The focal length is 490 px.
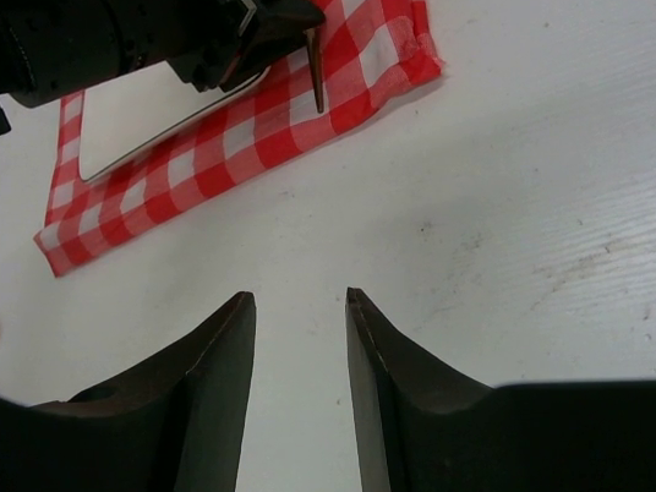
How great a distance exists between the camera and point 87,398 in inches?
2.78

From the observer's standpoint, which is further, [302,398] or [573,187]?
[302,398]

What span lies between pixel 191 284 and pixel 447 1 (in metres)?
0.282

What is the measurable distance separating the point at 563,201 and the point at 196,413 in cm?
23.2

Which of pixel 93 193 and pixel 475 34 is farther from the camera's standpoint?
pixel 93 193

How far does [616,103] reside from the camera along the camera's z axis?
0.249 m

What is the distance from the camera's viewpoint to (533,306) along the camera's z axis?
0.249 metres

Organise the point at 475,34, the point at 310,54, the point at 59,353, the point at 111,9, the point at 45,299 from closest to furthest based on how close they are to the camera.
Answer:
1. the point at 111,9
2. the point at 475,34
3. the point at 310,54
4. the point at 59,353
5. the point at 45,299

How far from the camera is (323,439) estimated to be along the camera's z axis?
296mm

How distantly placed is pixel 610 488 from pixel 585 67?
0.933 ft

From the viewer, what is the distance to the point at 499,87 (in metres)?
0.285

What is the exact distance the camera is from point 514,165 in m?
0.270

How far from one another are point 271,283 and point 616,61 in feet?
0.811

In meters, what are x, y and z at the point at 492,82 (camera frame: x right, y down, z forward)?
(0.098, -0.098, 0.288)

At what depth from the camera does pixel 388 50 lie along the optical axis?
0.303m

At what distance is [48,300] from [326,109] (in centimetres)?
38.4

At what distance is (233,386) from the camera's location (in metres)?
0.109

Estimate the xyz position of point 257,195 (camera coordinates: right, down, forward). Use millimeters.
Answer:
(-55, -39, 375)

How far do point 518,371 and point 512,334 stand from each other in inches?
0.72

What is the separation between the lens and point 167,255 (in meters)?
0.419

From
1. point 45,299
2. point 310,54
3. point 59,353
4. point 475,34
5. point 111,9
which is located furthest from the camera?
point 45,299

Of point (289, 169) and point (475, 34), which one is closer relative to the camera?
point (475, 34)

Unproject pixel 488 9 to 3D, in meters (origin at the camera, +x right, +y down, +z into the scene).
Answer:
(0.101, -0.149, 0.301)
